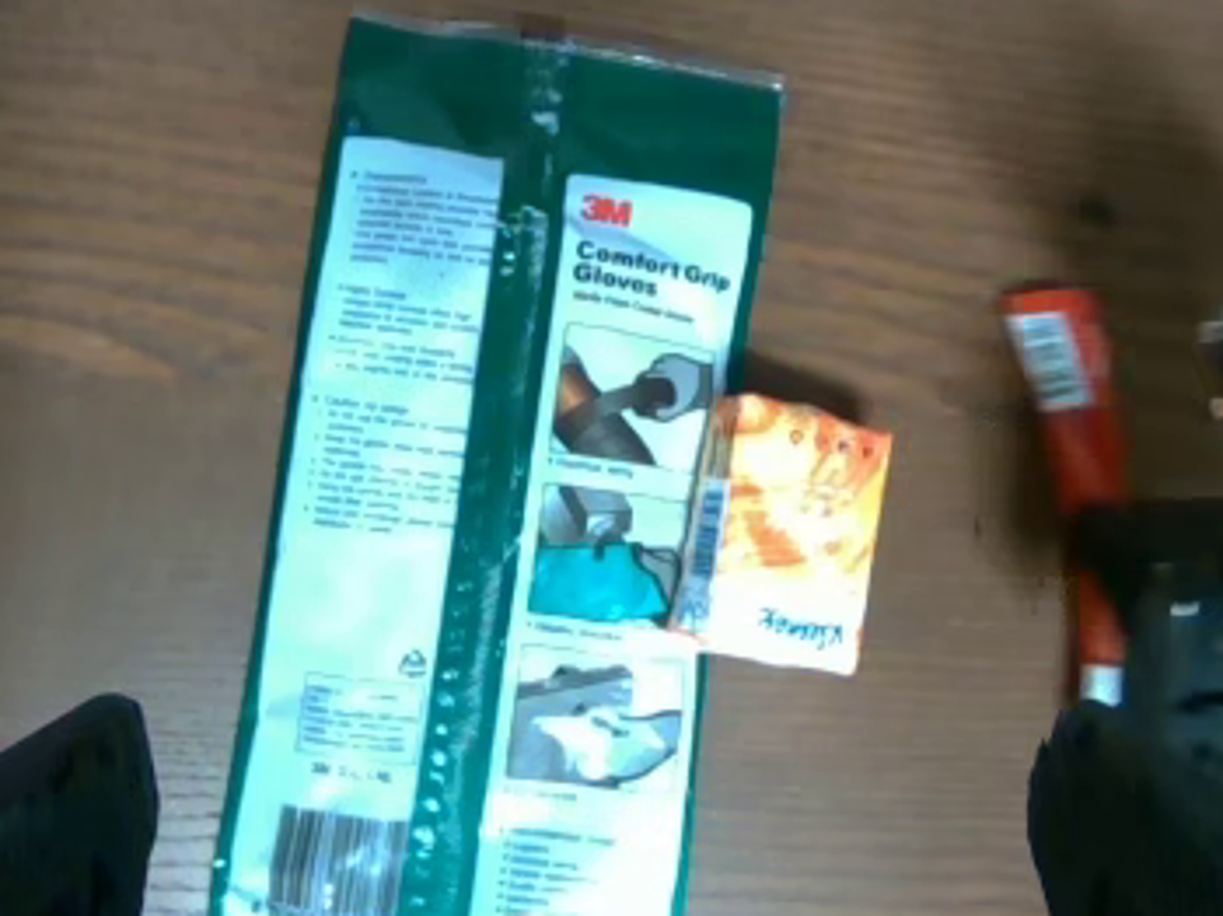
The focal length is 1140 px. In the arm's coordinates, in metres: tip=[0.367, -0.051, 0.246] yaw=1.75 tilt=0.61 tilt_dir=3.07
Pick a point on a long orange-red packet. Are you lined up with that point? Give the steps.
Long orange-red packet: pixel (1053, 323)
Where the gripper would land if it went straight down: (436, 587)
Gap right in the picture ≈ 0.199 m
Gap up in the picture ≈ 0.086 m
Picture right, in the arm's axes = (cos(yaw), sin(yaw)) = (cos(1.75), sin(1.75)) = (-0.178, 0.984)
Picture up, in the arm's axes = (-sin(yaw), cos(yaw)) = (-0.984, -0.178)
Move = gap right × picture right + gap up × picture up = 0.199 × (-0.178, 0.984) + 0.086 × (-0.984, -0.178) = (-0.120, 0.181) m
Target = tip + move = (0.367, -0.051) + (-0.120, 0.181) = (0.247, 0.130) m
Length of the move = √((-0.120)² + 0.181²) = 0.217 m
Lined up (within 0.02 m)? 0.217 ≥ 0.02, so no
